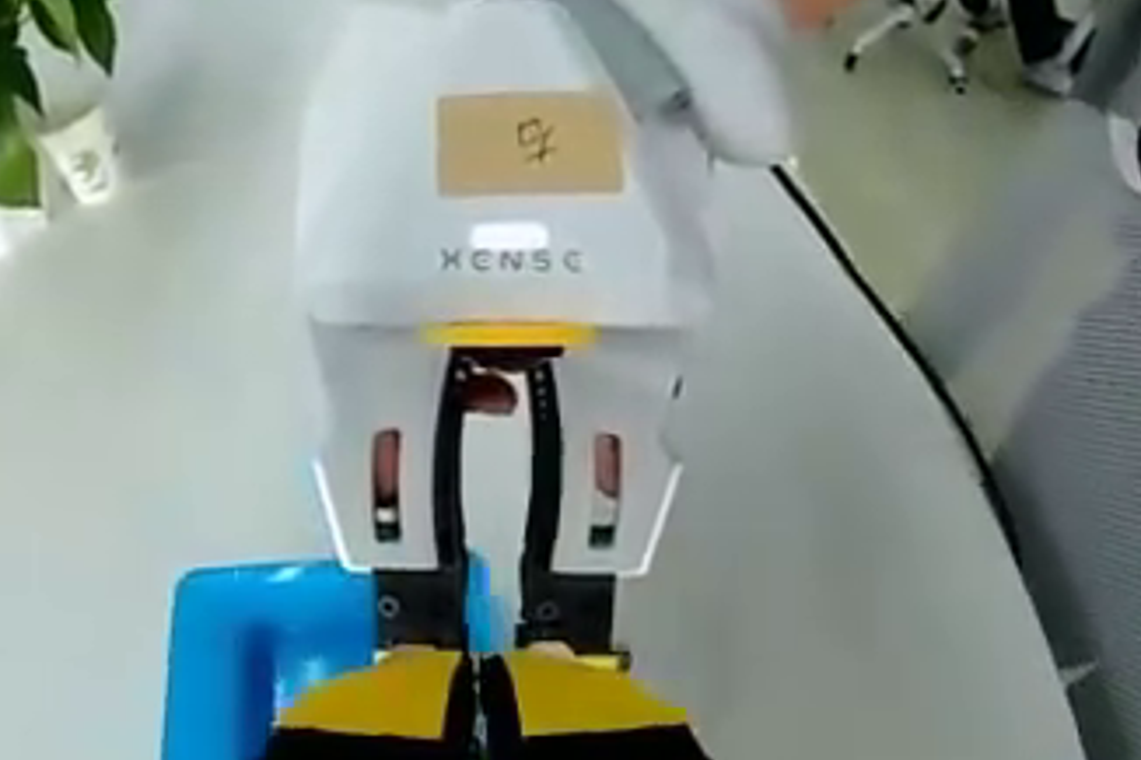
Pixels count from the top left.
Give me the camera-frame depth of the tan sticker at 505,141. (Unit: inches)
Approximately 3.8 in.
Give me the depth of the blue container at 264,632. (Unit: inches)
Approximately 11.4 in.
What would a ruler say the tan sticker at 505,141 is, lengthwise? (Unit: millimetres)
Approximately 25 mm.
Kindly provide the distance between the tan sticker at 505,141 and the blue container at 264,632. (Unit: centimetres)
Approximately 26.6 cm.
